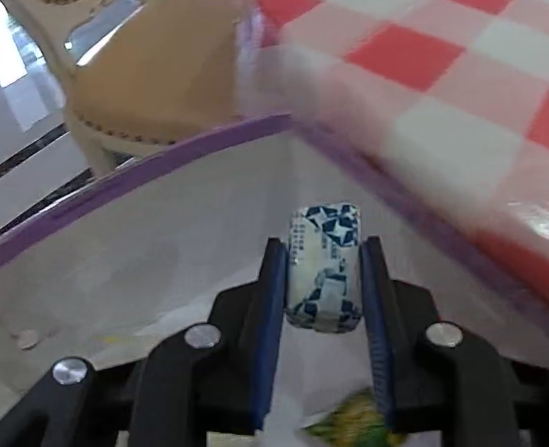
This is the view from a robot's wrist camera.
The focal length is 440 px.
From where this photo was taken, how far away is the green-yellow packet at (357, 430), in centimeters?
About 22.7 centimeters.
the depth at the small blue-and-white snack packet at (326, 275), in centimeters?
About 11.9 centimeters.
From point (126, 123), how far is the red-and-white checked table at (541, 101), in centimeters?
About 70.8 centimeters.
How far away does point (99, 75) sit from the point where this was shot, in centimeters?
About 80.5 centimeters.
